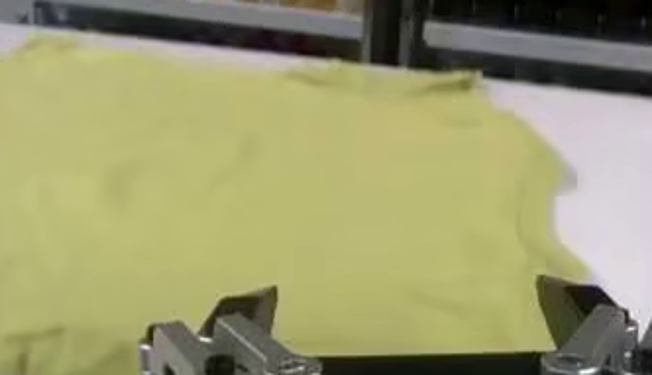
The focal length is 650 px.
(1) what is distance of the T-shirt at (156, 181) to the camera
Use centimetres. Just the number.
Solution: 45.6
(2) Please tell me whether pixel (495, 326) or pixel (448, 103) is farther from the camera.
Solution: pixel (448, 103)
(3) Depth of pixel (321, 309) from the viewer? Use centimetres. Just the number.
Solution: 34.4
